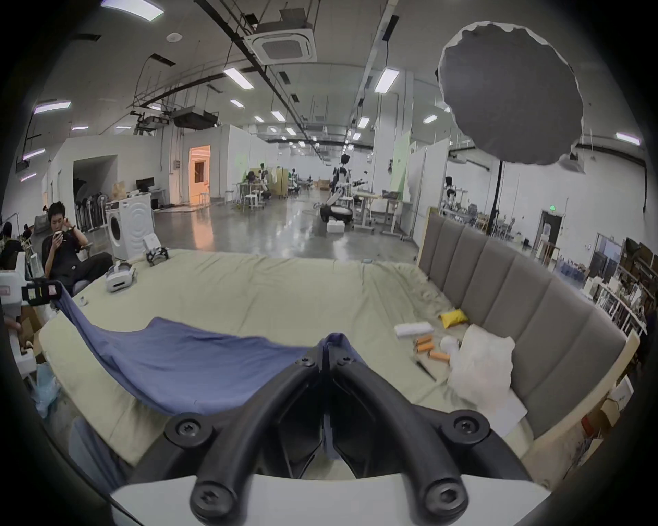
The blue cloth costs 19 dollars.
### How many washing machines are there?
There is one washing machine.

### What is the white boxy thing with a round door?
It is a front-loading washing machine.

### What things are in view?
There is a bed with a grey headboard, a blue cloth, a white plastic bag, a yellow packet, a washing machine and a seated person.

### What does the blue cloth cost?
19 dollars

### At what distance from the camera does the spot at pixel (429, 299) appear, in millimeters? Format: JSON
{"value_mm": 788}

### distance from camera to the yellow pouch located at (451, 317), in millimeters? Format: JSON
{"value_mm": 638}

